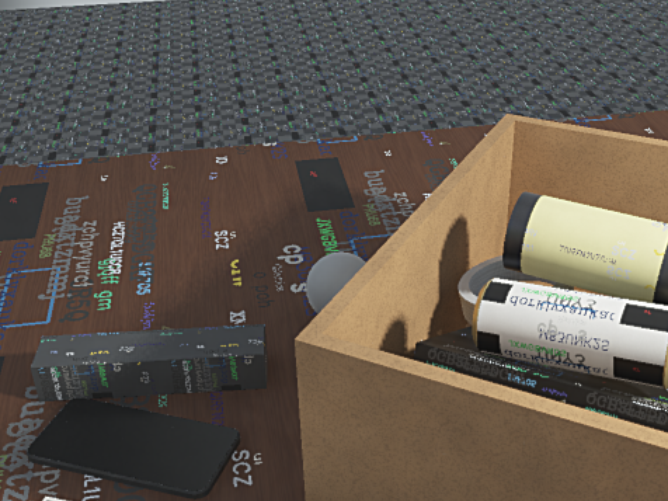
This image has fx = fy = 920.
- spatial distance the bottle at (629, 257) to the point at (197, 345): 365 mm
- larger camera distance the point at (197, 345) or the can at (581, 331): The point at (197, 345)
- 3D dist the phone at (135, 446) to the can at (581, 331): 362 mm
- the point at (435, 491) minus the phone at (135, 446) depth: -152 mm
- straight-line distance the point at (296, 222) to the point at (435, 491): 523 mm
